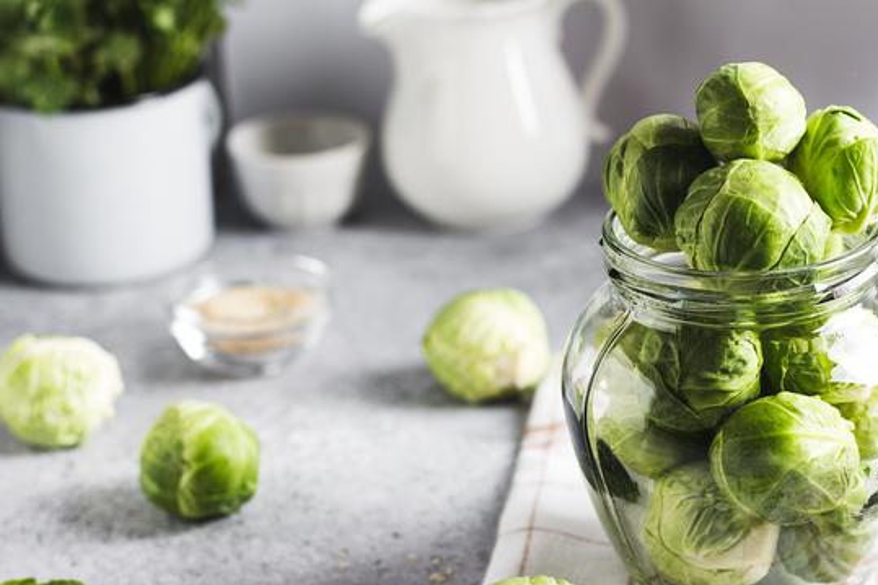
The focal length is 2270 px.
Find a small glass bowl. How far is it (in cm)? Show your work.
Pixel: (251, 313)
Edges: (170, 331), (328, 294)
Size in the image = √((328 − 170)² + (331 − 294)²) = 162 px
True size ≈ 6.5 cm
Distance = focal length × true size ÷ size in the image = 2270 × 6.5 ÷ 162 = 91.1 cm
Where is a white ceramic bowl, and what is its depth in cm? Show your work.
Pixel: (298, 167)
Edges: (233, 167), (362, 167)
Size in the image = 362 − 233 = 129 px
True size ≈ 5.9 cm
Distance = focal length × true size ÷ size in the image = 2270 × 5.9 ÷ 129 = 103.8 cm
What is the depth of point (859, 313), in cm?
67.8
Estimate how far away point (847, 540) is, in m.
0.685
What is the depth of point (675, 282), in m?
0.657
